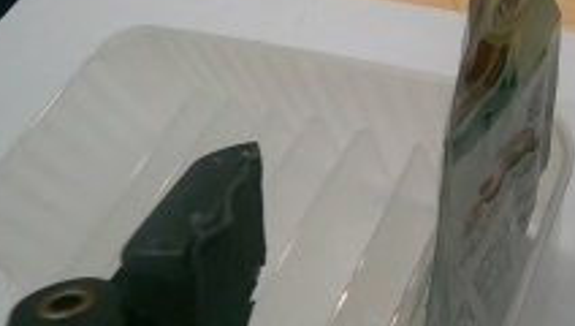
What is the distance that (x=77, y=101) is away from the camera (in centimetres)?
30.4

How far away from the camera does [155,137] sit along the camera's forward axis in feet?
1.08

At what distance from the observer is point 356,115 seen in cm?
25.3

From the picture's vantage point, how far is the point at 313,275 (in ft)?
0.88

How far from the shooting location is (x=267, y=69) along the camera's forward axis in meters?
0.27

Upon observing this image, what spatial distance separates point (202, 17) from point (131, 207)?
0.18 meters

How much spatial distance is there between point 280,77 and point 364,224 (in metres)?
0.08

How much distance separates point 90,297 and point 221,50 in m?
0.22

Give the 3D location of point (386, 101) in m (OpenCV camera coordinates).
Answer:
(0.040, -0.025, 0.235)

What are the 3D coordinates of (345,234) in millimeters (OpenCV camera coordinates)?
(28, 33, 272)

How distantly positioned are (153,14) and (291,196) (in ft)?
0.88

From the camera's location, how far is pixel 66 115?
30.2cm

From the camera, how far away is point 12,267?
0.963 ft

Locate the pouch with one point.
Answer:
(497, 194)

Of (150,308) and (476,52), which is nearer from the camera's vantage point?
(150,308)

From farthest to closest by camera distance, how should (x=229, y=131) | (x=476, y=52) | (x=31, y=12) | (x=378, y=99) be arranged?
(x=31, y=12), (x=229, y=131), (x=378, y=99), (x=476, y=52)

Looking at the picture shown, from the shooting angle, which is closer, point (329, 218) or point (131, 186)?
point (329, 218)

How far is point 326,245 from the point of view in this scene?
0.888 ft

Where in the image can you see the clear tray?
(77, 180)
